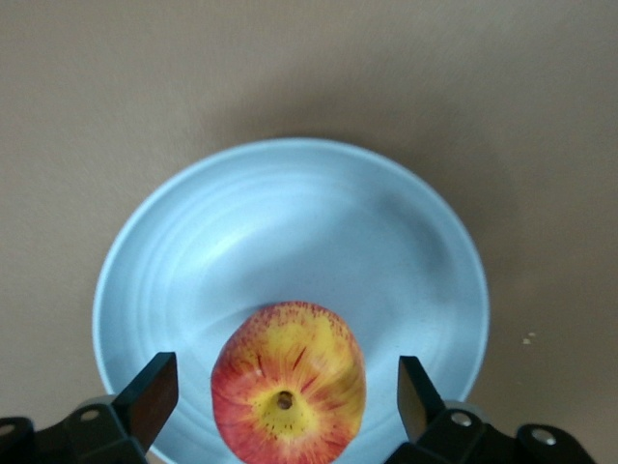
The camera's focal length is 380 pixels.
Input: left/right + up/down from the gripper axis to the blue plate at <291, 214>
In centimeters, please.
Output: Left: 0.1 cm; up: 7.1 cm
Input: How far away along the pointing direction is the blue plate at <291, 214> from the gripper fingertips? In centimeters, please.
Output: About 3.9 cm
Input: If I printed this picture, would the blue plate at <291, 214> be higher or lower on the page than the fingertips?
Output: Higher
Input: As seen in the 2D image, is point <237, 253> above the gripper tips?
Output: Yes
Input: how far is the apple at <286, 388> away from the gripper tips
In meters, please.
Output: About 0.008 m
